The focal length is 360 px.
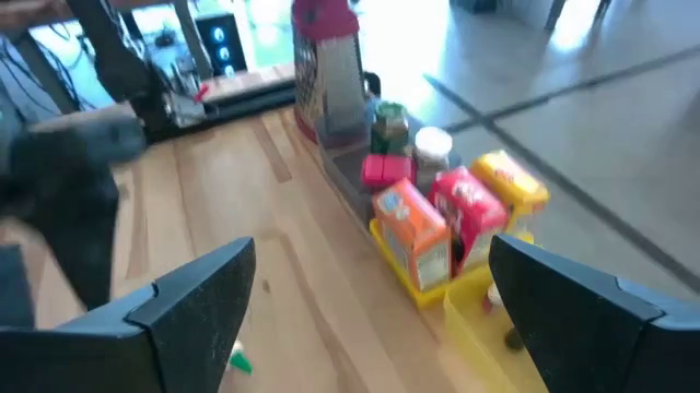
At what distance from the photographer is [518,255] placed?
0.307 ft

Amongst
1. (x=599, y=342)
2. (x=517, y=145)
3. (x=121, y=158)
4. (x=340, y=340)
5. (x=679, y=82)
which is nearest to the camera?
(x=599, y=342)

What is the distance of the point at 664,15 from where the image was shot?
297.9 cm

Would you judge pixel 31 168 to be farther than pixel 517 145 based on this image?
No

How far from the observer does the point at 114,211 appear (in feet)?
0.730

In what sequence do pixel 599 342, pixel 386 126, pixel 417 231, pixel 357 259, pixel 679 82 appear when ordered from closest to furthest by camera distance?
pixel 599 342, pixel 417 231, pixel 357 259, pixel 386 126, pixel 679 82

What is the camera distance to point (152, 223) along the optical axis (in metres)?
0.508

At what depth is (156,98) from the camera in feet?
2.009

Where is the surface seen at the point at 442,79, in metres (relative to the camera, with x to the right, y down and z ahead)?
(0.654, -0.796, 2.442)

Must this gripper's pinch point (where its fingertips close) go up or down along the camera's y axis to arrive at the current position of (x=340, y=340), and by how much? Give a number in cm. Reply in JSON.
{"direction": "down", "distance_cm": 13.8}

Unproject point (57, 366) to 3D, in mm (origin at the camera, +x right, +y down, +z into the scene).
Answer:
(-33, 20, 41)

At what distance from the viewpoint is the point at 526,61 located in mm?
2569

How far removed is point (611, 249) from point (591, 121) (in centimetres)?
94.7

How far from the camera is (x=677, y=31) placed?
277.4 centimetres

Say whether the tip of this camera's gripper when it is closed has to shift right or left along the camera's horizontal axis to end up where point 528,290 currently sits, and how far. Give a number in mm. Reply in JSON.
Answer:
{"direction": "right", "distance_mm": 36}

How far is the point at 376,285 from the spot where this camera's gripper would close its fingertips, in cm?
32.9

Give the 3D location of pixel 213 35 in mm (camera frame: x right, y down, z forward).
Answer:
(-797, -951, 2108)

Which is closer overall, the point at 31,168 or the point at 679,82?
the point at 31,168

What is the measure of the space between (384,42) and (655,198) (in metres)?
2.142

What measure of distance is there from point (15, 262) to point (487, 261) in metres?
0.410

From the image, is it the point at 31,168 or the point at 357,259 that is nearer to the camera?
the point at 31,168

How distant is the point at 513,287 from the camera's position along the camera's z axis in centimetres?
9.6

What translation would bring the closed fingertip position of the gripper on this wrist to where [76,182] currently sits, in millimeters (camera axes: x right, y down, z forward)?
(-152, -25, 74)

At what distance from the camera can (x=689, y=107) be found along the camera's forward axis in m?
2.074

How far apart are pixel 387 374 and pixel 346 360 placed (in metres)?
0.044

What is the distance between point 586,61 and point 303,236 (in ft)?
9.480

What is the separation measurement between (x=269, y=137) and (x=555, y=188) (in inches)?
60.34
